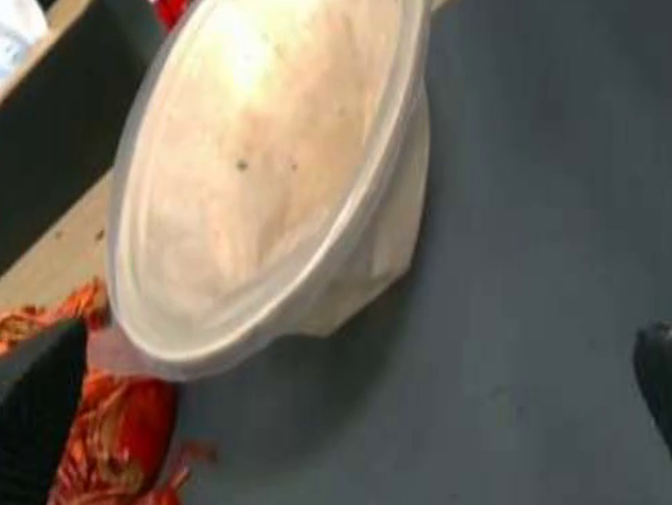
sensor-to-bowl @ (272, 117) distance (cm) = 33
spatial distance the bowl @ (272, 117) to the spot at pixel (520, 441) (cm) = 18
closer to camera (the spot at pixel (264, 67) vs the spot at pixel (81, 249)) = spot at pixel (264, 67)
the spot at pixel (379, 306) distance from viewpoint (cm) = 26
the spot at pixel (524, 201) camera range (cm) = 25
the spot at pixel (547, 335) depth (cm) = 21
